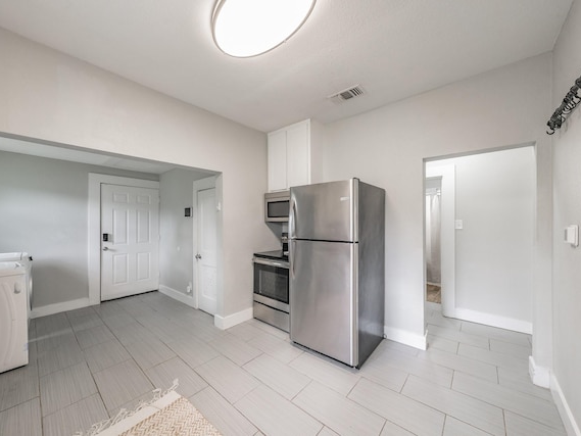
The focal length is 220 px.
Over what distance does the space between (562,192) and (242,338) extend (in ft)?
9.86

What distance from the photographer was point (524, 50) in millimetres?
1721

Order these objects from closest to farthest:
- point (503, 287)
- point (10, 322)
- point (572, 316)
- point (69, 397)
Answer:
point (572, 316)
point (69, 397)
point (10, 322)
point (503, 287)

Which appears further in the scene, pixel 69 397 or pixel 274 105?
pixel 274 105

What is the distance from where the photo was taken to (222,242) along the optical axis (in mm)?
2794

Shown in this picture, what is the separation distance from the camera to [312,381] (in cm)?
185

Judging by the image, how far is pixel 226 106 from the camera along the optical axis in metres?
2.54

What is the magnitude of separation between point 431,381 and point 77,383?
9.50 ft

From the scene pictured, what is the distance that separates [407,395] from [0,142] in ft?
16.9

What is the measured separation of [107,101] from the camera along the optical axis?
1.89 m

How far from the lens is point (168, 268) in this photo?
163 inches

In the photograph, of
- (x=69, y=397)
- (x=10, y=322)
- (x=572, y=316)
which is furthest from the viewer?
(x=10, y=322)

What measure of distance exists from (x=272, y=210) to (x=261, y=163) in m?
0.70

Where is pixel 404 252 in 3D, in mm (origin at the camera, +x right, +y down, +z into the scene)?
(1228, 373, 2401)

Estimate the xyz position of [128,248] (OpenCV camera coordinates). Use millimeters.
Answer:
(-2927, 550, 4002)

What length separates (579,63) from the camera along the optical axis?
1263mm

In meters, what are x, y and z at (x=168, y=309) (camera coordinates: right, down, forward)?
(-1.86, 1.40, 3.39)

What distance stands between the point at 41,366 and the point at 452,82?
4634 mm

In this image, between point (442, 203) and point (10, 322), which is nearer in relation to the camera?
point (10, 322)

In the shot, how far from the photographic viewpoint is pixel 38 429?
1.41 m

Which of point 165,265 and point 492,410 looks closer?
point 492,410

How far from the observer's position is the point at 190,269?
3.70 m

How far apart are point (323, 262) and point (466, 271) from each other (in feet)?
7.34
